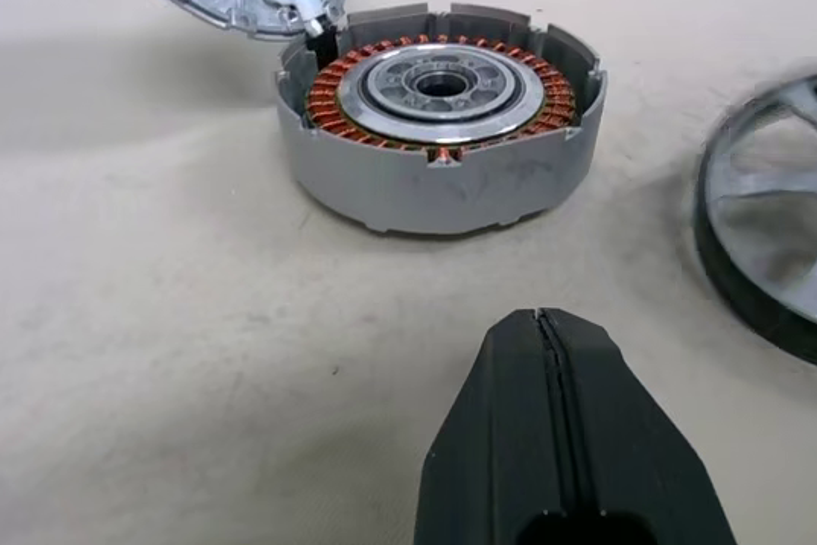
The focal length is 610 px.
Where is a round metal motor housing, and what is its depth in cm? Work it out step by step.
Location: (400, 191)
Edges: (280, 119), (600, 119)
Size in the image = 600 - 280 = 320 px
Physical size: about 8.6 cm
Depth = focal length * physical size / size in the image = 610 * 8.6 / 320 = 16.4 cm
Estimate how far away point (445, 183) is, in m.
0.147
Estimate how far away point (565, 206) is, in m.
0.176
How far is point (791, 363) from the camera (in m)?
0.139
